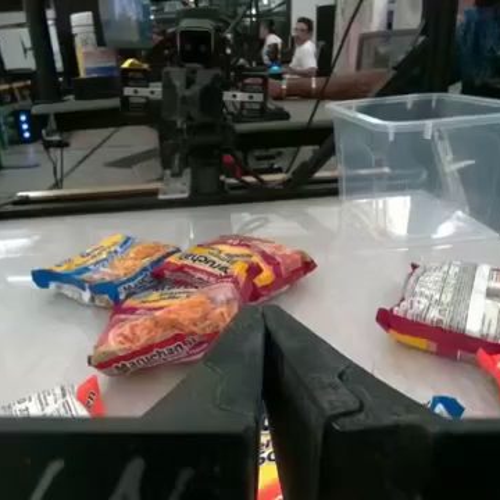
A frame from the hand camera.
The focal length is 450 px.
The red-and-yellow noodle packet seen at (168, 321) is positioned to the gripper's left.
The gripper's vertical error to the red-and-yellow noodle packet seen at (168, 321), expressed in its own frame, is 0.099 metres down.
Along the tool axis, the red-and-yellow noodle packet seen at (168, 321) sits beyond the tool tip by 0.189 metres.
